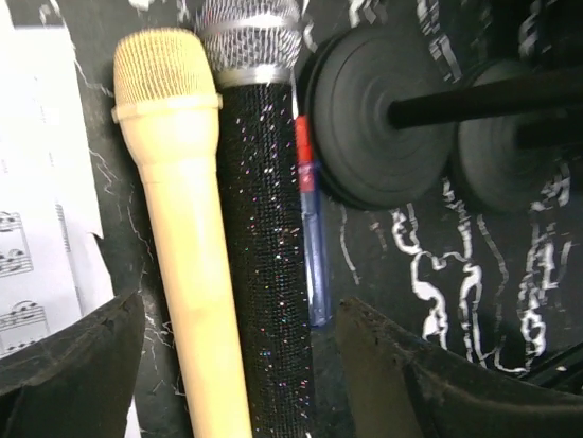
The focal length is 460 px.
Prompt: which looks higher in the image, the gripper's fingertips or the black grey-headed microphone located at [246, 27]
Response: the black grey-headed microphone located at [246, 27]

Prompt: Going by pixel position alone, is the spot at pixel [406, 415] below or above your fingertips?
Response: below

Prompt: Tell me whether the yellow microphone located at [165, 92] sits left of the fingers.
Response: yes

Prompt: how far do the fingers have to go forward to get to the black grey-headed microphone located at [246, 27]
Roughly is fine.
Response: 125 mm

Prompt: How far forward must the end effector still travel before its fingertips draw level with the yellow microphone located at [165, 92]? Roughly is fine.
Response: 92 mm

